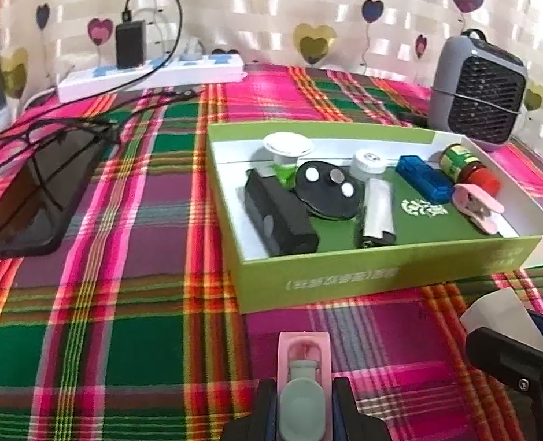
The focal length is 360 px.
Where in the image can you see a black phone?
(41,193)

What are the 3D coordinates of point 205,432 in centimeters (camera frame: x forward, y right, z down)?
(12.2, -2.8, 8.3)

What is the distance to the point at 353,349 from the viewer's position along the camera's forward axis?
0.16 metres

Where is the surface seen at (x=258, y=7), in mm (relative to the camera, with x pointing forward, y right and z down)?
(488, -27, -337)

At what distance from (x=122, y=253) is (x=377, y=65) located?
552 millimetres

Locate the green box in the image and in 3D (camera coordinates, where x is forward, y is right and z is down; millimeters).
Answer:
(382,271), at (171, 56, 24)

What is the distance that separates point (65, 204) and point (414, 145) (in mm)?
289

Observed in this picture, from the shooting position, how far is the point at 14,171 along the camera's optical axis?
26.6 cm

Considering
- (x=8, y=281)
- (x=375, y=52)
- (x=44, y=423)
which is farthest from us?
(x=375, y=52)

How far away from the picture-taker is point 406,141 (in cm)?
30.2

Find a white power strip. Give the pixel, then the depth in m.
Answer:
[151, 74], 0.428 m

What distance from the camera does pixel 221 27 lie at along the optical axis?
502 mm

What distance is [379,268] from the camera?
16.9 cm

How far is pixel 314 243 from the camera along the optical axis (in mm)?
181

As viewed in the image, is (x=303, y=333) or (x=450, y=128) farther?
(x=450, y=128)

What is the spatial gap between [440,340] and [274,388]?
110 mm

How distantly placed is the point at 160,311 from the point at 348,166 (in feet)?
0.63

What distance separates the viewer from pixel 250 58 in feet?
1.79

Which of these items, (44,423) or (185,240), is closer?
(44,423)

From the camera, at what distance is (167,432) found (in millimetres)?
120
